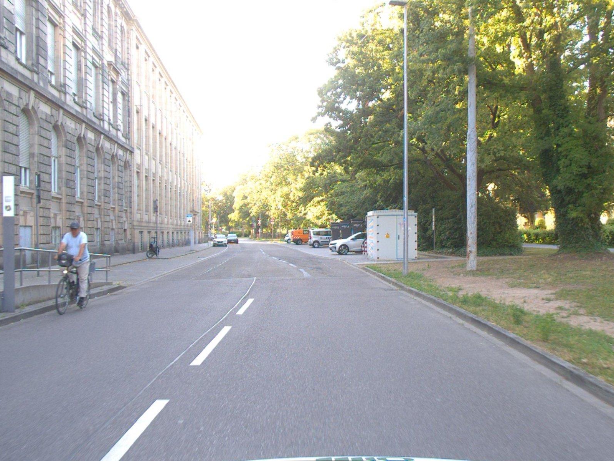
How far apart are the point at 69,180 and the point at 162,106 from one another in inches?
1132

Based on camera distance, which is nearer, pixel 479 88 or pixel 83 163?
pixel 479 88

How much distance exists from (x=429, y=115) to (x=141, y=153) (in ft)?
96.3

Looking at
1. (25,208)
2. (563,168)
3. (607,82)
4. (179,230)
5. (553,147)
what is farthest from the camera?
(179,230)

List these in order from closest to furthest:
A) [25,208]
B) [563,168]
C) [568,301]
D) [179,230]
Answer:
[568,301], [563,168], [25,208], [179,230]

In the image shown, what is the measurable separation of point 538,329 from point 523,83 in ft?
49.0

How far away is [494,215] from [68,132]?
70.6 feet

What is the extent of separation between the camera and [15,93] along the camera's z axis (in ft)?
75.4

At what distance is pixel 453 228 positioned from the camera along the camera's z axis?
35923 mm

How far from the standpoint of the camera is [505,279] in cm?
1707

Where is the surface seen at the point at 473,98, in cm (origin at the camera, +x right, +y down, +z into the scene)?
(561, -425, 2067)

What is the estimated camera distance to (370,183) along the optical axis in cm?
4524

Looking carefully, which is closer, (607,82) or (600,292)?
(600,292)

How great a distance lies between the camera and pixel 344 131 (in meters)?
32.7

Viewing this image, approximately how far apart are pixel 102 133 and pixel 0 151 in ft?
43.5

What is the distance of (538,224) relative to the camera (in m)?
69.6

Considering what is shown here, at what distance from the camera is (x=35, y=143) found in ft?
83.1

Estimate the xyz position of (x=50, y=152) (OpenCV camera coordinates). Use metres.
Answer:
(-10.78, -3.14, 26.49)

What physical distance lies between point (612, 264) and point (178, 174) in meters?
53.4

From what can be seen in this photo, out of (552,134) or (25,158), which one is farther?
(25,158)

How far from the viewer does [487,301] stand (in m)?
12.2

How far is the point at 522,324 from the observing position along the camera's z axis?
30.4ft

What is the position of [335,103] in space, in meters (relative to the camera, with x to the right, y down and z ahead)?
(1.49, -6.41, 32.73)
